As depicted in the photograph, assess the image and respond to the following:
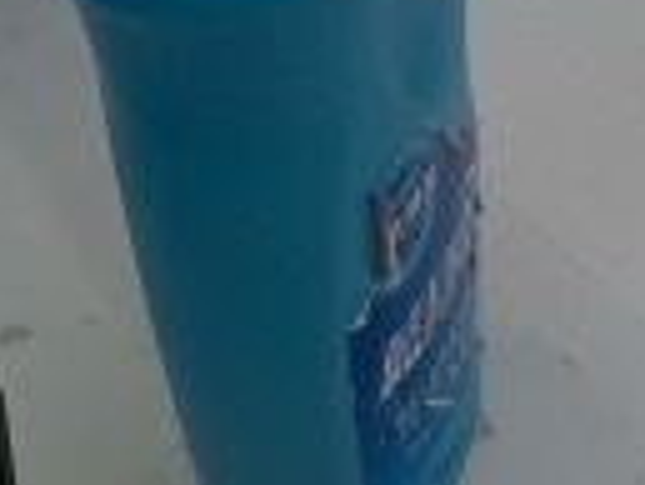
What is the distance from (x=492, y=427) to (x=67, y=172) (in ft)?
0.532

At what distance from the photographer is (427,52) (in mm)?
166

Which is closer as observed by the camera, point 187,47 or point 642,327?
point 187,47

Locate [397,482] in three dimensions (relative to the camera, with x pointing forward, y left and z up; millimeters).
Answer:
(216, -15, -48)

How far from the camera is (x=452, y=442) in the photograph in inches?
9.28

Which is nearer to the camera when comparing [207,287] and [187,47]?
[187,47]

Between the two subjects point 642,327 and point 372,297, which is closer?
point 372,297

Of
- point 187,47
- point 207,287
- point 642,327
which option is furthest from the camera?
point 642,327

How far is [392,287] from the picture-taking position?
0.595ft

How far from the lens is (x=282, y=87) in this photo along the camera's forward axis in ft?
0.479

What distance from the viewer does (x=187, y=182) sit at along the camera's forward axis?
158mm

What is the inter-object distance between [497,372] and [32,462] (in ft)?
0.391

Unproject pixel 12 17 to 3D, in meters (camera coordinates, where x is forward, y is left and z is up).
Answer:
(0.418, 0.109, 0.079)

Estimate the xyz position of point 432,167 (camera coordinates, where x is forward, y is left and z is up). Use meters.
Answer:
(0.181, -0.019, 0.012)

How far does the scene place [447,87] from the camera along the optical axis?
177 millimetres

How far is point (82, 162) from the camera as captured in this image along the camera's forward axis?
1.167ft

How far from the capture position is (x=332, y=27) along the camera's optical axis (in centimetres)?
14.2

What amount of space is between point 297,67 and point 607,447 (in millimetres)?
156

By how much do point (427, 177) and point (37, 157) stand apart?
0.209m

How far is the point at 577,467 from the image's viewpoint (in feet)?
0.845

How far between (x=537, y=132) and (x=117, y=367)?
151 millimetres

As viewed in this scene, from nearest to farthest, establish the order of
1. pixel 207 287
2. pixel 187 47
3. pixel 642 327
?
pixel 187 47
pixel 207 287
pixel 642 327

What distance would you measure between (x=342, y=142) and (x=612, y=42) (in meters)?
0.251
